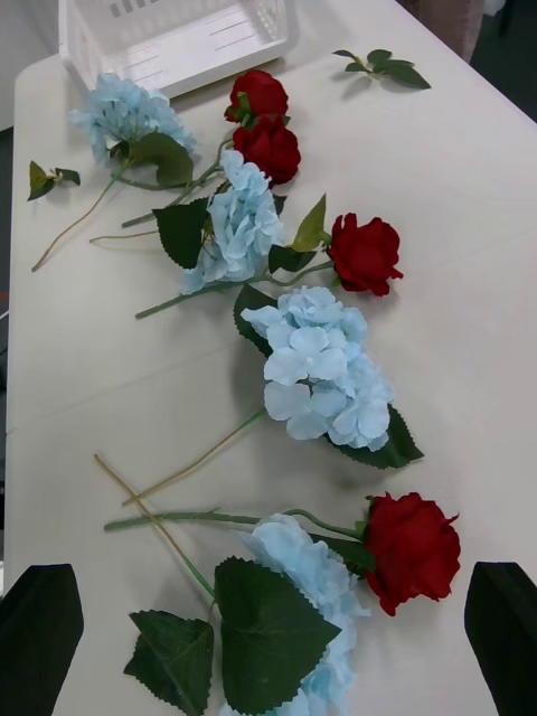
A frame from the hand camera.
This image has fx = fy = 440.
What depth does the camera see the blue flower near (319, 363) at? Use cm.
35 cm.
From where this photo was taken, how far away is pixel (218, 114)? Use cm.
71 cm.
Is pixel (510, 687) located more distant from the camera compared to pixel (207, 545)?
No.
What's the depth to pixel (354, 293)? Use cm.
48 cm.
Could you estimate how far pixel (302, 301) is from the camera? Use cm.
39 cm.
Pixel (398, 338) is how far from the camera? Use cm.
44 cm.
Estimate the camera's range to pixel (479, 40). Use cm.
191 cm.
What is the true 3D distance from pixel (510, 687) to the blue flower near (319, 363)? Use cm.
27 cm.
